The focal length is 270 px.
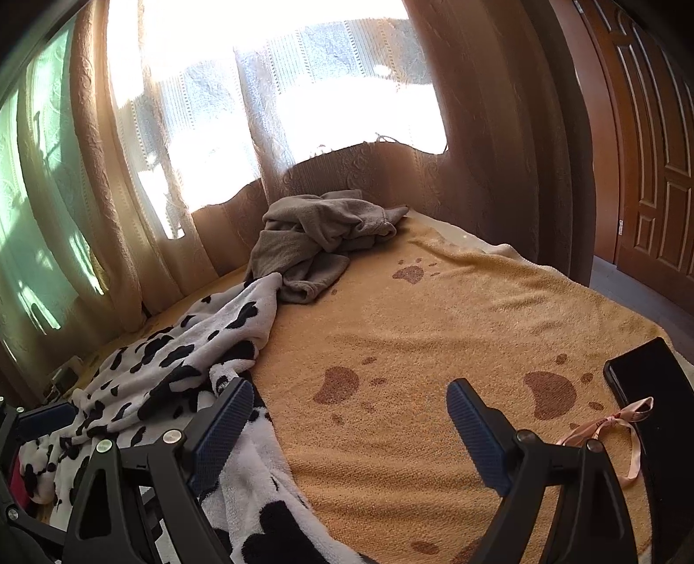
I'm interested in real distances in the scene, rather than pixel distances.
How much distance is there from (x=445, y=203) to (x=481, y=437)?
54.6cm

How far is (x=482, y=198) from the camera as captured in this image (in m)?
0.607

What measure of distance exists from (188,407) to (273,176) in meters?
0.417

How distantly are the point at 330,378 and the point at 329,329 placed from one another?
6.8 centimetres

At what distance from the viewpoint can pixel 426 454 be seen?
0.439 ft

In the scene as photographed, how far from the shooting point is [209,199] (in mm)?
473

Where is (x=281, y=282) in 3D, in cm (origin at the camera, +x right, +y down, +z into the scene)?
(-8.8, 0.1, 35.6)

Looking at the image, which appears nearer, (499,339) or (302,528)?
(302,528)

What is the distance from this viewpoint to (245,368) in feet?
0.767

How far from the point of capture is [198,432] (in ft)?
0.224

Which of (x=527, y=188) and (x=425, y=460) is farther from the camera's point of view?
(x=527, y=188)

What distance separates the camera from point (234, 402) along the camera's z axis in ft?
0.297

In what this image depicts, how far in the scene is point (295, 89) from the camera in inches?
17.07

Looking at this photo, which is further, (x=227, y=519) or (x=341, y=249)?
(x=341, y=249)

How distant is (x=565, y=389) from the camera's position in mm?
128

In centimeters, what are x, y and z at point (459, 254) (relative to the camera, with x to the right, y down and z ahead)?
(13.6, -3.5, 30.8)

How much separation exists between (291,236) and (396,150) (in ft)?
1.025
